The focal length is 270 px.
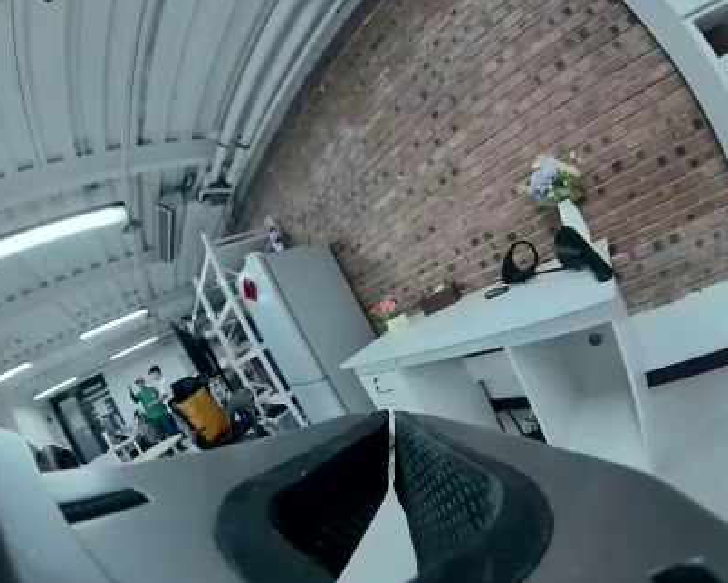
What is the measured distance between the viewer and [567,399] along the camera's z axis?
34.47 inches

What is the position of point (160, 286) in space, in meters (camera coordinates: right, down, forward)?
(-3.300, -0.052, 3.965)

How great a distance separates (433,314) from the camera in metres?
1.359

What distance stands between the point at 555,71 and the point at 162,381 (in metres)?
6.289

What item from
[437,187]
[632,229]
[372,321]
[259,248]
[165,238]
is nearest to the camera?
[632,229]

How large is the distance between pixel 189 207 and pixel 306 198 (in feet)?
4.586

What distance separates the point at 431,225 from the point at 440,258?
0.596 ft

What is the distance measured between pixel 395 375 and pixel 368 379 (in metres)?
0.177

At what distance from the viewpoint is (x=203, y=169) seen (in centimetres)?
216.3

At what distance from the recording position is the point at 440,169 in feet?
4.033

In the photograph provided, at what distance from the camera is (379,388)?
4.083 feet

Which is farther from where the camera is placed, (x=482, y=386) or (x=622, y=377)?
(x=482, y=386)

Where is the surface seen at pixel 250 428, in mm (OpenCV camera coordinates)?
(-1140, 1348, 2505)

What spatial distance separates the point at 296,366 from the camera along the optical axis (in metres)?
1.713

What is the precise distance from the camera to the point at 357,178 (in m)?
1.602

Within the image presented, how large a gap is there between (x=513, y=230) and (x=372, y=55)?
4.020ft

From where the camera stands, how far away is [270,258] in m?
1.597

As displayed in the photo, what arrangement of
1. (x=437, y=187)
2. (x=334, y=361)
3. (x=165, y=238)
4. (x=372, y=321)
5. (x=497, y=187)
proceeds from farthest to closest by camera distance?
1. (x=165, y=238)
2. (x=372, y=321)
3. (x=334, y=361)
4. (x=437, y=187)
5. (x=497, y=187)

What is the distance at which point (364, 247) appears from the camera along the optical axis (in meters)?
1.759

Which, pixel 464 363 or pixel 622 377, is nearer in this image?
pixel 622 377

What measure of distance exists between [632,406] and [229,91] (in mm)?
3069

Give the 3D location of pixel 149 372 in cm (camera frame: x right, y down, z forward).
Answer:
(-392.1, 146.4, 430.2)
